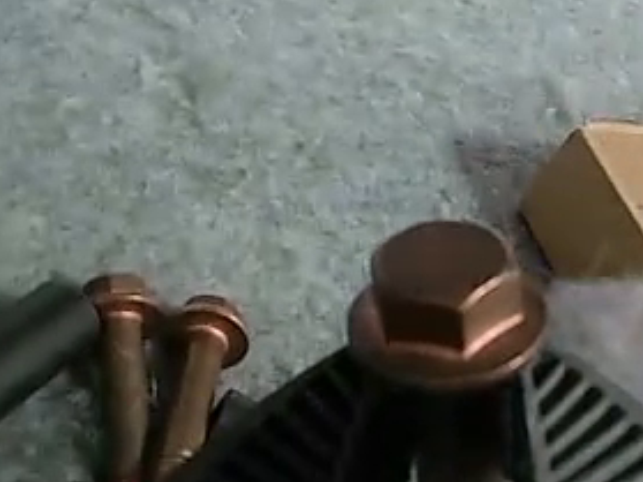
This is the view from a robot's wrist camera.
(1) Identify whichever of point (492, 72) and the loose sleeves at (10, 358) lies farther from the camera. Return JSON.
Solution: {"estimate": "point (492, 72)"}
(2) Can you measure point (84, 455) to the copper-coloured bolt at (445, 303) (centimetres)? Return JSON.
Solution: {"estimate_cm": 13.2}
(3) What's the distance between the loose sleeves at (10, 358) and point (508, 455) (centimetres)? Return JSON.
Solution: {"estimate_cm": 12.1}
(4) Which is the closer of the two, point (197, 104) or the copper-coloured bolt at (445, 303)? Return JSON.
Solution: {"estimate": "copper-coloured bolt at (445, 303)"}
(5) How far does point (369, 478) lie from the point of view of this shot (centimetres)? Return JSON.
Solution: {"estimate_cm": 11.3}
